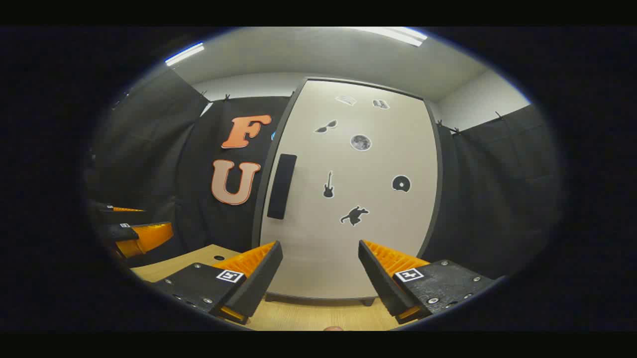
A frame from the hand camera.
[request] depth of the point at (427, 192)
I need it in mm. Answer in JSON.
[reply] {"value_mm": 271}
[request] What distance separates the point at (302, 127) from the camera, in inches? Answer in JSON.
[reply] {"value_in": 12}
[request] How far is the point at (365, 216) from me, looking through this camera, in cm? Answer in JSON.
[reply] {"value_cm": 28}
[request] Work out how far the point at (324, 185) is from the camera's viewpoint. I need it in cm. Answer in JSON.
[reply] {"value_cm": 29}
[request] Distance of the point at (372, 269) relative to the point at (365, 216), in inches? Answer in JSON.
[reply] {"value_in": 8}
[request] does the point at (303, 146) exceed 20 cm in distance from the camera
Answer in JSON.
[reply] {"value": true}
